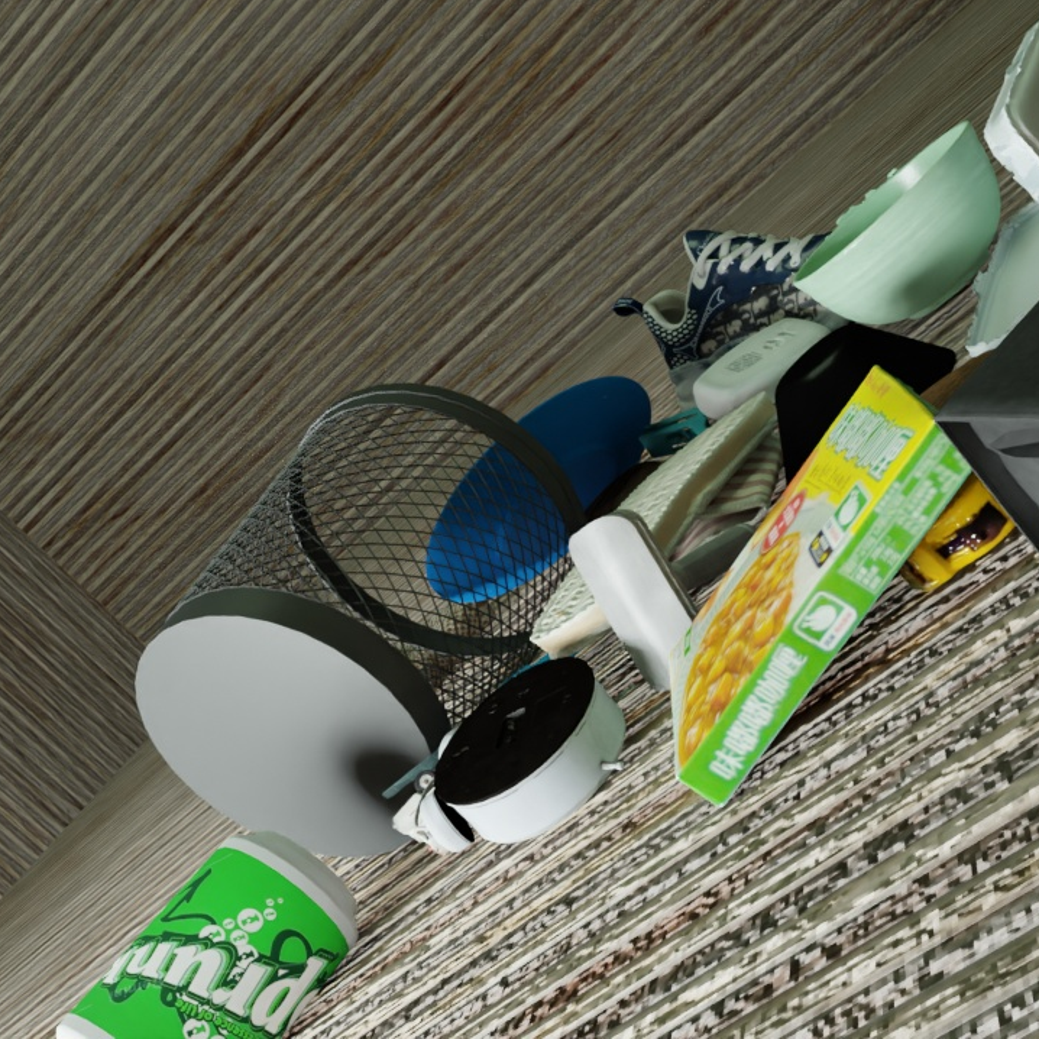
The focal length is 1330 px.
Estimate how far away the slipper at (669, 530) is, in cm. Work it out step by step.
Opposite edges: (536, 644), (773, 407)
Actual span parallel to the image plane ≈ 20.0 cm
Apparent span = √((773 − 536)² + (644 − 407)²) = 335 px
Distance = focal length × actual span ÷ apparent span = 1330 × 20.0 ÷ 335 = 79.4 cm
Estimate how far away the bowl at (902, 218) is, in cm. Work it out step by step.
Opposite edges: (810, 298), (989, 155)
Actual span parallel to the image plane ≈ 15.0 cm
Apparent span = √((989 − 810)² + (298 − 155)²) = 229 px
Distance = focal length × actual span ÷ apparent span = 1330 × 15.0 ÷ 229 = 87.1 cm
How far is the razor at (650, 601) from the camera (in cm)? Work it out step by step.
Opposite edges: (749, 526), (660, 690)
Actual span parallel to the image plane ≈ 9.6 cm
Apparent span = √((749 − 660)² + (690 − 526)²) = 187 px
Distance = focal length × actual span ÷ apparent span = 1330 × 9.6 ÷ 187 = 68.3 cm
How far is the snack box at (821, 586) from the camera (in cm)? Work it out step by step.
Opposite edges: (932, 411), (676, 755)
Actual span parallel to the image plane ≈ 17.6 cm
Apparent span = √((932 − 676)² + (755 − 411)²) = 429 px
Distance = focal length × actual span ÷ apparent span = 1330 × 17.6 ÷ 429 = 54.6 cm
